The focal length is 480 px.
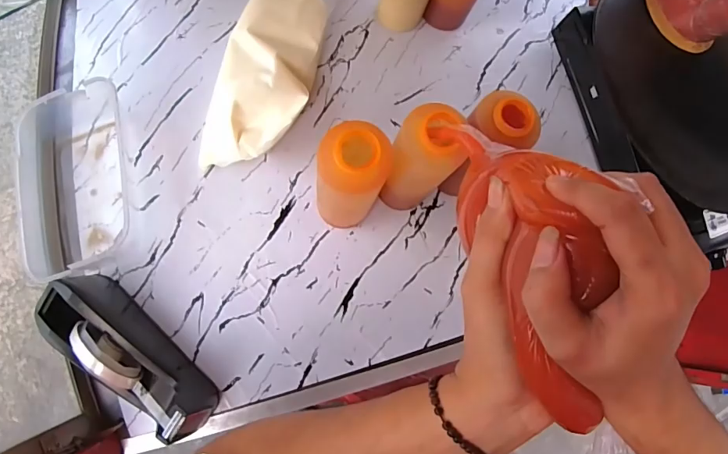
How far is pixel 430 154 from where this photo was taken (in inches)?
14.62

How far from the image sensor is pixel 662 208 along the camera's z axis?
18.7 cm

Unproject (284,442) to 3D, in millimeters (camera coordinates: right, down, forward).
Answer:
(-58, 139, 293)

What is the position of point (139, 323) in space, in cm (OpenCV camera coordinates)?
(-25.7, 9.9, 49.0)

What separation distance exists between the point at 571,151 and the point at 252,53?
41.6cm

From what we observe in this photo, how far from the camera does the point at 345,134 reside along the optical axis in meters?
0.357

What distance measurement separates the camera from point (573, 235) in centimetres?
20.4

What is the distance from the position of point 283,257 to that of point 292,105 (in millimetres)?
162

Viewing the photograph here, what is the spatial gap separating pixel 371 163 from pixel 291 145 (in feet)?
0.694

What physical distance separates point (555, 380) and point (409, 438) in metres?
0.092

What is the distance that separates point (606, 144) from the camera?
54.8cm

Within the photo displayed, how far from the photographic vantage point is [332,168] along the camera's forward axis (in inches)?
14.11

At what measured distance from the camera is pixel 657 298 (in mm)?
170

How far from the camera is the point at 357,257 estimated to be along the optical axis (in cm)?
53.0

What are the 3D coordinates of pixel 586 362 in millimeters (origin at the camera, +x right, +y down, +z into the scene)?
(99, 62, 194)

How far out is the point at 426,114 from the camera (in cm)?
37.1
